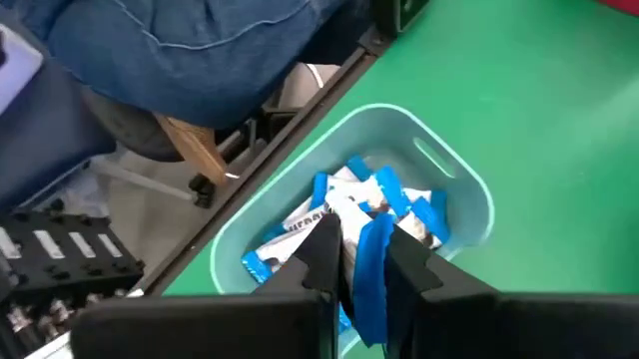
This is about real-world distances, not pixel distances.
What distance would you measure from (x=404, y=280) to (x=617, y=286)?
22.6 cm

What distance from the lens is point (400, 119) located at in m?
0.20

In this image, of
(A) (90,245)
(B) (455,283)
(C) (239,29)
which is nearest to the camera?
(B) (455,283)

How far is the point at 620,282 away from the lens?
20.5cm

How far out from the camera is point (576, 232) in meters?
0.21

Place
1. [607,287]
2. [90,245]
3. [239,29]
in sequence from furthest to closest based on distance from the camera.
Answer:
[90,245] → [239,29] → [607,287]

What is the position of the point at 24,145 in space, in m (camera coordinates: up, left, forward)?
(0.071, 0.611, 0.669)

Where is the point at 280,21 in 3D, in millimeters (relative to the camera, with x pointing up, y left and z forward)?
(127, 30, 261)

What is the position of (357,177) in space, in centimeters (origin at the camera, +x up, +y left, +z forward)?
(0.2, -2.9, 23.5)

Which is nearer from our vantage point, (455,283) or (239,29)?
(455,283)

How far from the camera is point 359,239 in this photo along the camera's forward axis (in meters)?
0.09

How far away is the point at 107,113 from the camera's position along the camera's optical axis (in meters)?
0.55

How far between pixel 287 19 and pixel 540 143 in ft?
0.70

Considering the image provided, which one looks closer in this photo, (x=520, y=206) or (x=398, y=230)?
(x=398, y=230)

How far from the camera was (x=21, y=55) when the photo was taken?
65.5cm

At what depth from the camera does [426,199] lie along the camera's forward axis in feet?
0.71

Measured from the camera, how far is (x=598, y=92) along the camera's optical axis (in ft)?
0.76

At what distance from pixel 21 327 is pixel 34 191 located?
0.51 meters

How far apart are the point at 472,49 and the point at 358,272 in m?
0.24

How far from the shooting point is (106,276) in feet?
1.26

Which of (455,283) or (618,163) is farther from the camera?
(618,163)

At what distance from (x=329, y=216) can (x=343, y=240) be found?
0.01 m

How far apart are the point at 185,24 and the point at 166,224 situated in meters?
1.01
